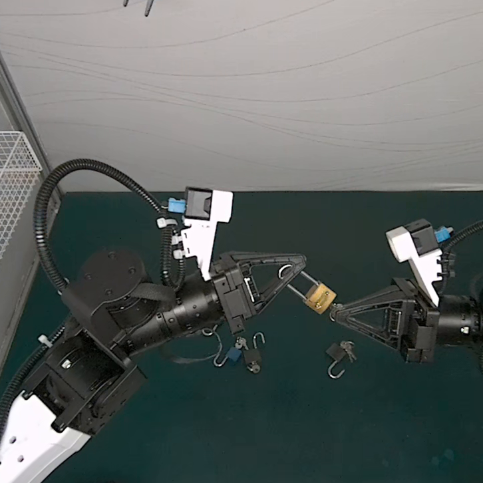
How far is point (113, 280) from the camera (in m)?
0.42
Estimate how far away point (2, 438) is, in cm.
42.2
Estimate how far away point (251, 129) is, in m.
1.12
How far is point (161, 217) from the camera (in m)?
0.47
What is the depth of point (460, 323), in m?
0.54
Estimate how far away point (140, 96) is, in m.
1.07
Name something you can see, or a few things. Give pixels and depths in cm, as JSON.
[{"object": "dark padlock", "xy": [253, 364], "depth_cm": 94.2}]
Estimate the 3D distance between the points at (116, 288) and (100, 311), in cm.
2.3
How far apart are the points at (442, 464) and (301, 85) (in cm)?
77.3
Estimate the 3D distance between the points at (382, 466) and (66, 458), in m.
0.56
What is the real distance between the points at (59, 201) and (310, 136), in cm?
66.3
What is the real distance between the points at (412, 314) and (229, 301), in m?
0.21
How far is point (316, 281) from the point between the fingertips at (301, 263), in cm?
3.0
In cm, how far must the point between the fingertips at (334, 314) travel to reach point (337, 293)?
3.0
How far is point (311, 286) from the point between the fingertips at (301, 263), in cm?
3.2
